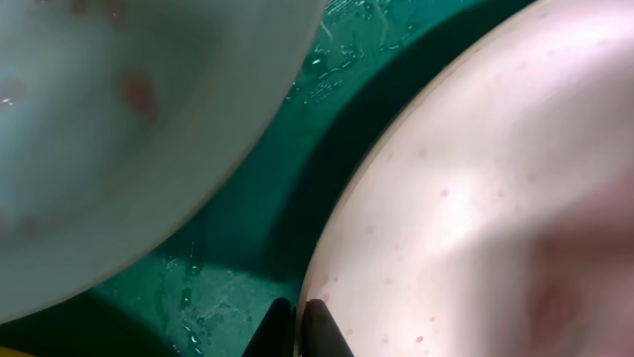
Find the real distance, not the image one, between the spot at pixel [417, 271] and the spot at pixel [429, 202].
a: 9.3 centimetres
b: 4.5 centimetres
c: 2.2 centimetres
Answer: c
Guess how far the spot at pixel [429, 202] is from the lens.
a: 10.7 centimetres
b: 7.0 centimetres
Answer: a
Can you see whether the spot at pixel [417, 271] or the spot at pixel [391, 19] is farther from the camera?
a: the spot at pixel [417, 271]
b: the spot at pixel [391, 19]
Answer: a
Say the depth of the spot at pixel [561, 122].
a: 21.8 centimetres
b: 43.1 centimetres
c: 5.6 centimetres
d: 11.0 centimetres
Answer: d
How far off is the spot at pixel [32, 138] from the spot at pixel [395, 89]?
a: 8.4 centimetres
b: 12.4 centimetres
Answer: a
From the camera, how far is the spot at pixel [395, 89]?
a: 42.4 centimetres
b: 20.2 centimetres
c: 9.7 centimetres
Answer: c
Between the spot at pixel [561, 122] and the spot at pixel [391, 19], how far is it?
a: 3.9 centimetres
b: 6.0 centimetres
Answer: b
